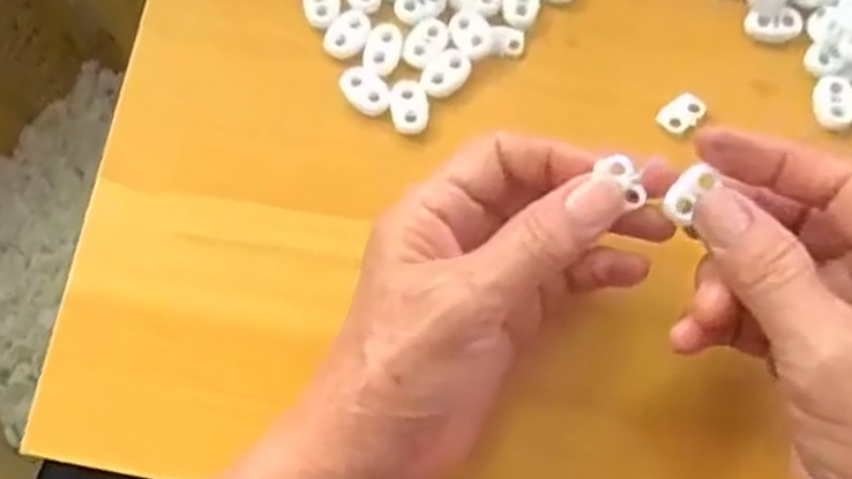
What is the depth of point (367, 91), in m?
0.355
